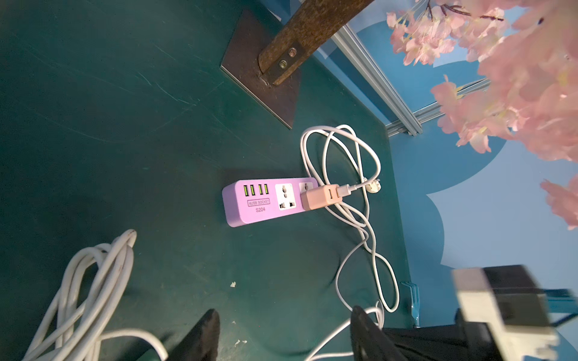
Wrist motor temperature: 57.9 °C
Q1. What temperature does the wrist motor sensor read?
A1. 57.9 °C

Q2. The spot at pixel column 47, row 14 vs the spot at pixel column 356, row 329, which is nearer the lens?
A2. The spot at pixel column 356, row 329.

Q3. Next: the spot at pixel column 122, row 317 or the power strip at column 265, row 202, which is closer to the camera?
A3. The spot at pixel column 122, row 317.

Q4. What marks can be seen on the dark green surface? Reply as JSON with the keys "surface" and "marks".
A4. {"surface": "dark green", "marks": "light scratches and scuffs"}

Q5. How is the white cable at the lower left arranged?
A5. It is gathered into a looped bundle.

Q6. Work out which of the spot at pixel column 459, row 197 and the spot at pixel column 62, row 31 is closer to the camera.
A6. The spot at pixel column 62, row 31.

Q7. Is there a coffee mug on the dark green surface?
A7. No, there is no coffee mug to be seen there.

